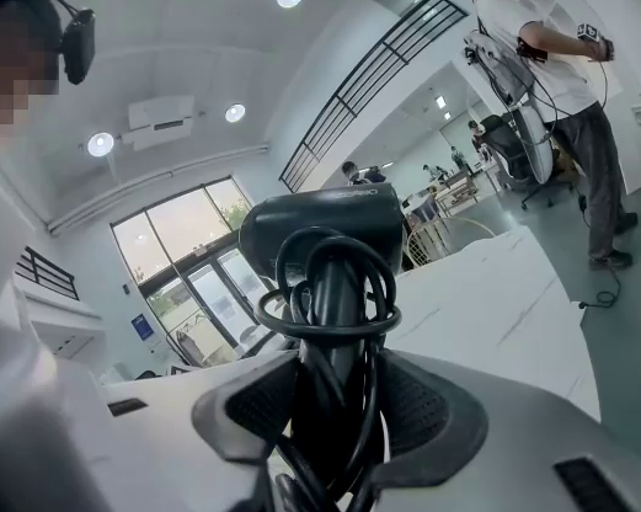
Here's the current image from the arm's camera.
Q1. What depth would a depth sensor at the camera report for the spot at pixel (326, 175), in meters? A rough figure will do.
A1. 4.6

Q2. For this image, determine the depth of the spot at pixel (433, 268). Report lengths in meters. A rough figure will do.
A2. 0.5

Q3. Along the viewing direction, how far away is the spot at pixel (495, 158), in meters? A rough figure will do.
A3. 1.9

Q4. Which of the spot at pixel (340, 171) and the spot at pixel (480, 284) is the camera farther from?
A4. spot at pixel (340, 171)

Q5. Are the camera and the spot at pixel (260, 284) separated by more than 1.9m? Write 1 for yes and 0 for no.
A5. 1

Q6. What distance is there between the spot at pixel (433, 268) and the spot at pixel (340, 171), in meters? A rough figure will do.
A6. 4.7

